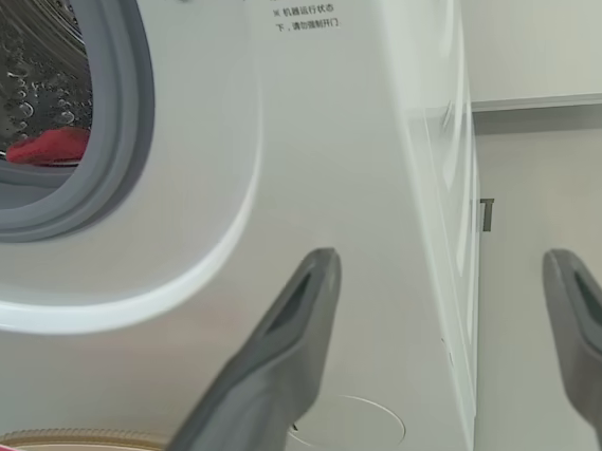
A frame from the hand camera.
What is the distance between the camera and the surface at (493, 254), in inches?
27.0in
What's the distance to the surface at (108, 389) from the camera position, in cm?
48.1cm
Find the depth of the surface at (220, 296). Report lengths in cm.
37.2cm
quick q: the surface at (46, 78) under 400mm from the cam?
no
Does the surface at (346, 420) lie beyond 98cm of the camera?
no
